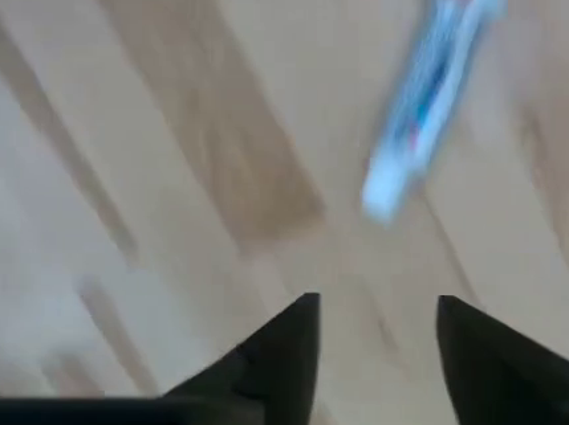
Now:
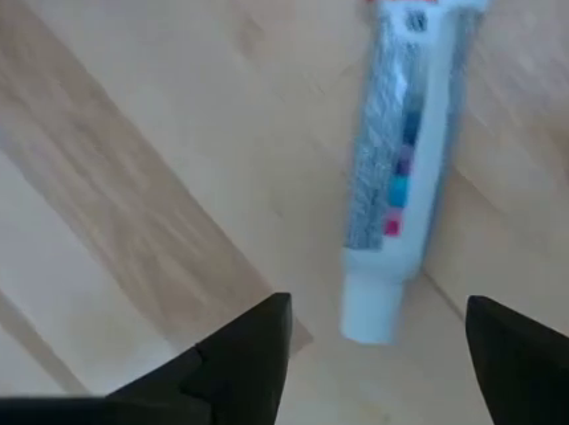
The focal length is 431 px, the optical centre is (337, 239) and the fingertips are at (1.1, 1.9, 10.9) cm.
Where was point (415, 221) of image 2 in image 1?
[427, 136]
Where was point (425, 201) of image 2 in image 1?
[437, 123]
